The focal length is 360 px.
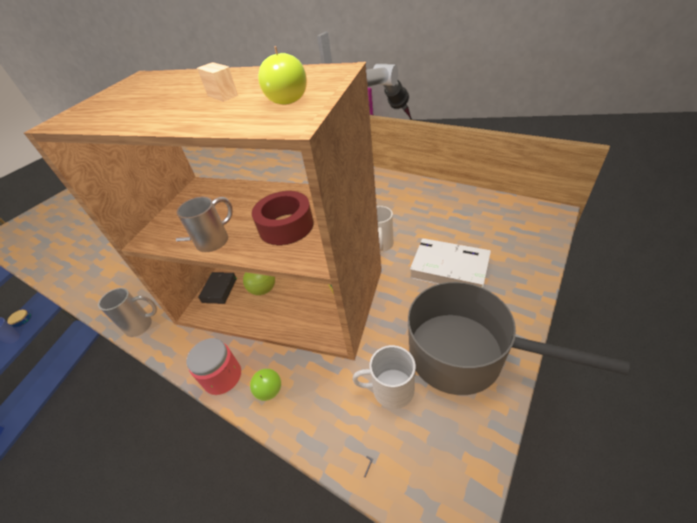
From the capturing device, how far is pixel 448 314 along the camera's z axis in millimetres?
832

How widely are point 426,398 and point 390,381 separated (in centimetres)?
7.7

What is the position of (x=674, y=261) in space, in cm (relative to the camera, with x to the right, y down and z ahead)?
(175.0, 0.2, 191.8)

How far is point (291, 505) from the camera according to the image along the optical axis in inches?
52.63

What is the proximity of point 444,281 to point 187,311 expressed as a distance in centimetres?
66.2

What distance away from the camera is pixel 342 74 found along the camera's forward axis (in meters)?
0.57

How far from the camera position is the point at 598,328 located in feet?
5.57

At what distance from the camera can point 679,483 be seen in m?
1.25

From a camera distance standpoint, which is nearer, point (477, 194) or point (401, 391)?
point (401, 391)

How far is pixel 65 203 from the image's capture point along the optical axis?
142.8 cm

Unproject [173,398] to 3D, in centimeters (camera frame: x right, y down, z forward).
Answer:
(-83.0, 65.2, 169.9)

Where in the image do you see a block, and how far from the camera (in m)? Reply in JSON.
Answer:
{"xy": [218, 81], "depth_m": 0.532}

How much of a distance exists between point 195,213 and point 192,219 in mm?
66

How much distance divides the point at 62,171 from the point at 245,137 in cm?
38.6

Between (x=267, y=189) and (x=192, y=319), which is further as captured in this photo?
(x=192, y=319)

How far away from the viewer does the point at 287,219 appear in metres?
0.66

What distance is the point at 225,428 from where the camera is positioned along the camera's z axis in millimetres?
1570

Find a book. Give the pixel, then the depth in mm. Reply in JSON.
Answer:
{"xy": [450, 263], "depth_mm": 909}

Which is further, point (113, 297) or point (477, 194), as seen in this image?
point (477, 194)

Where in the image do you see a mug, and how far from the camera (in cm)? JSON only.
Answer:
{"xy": [206, 223], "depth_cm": 65.1}
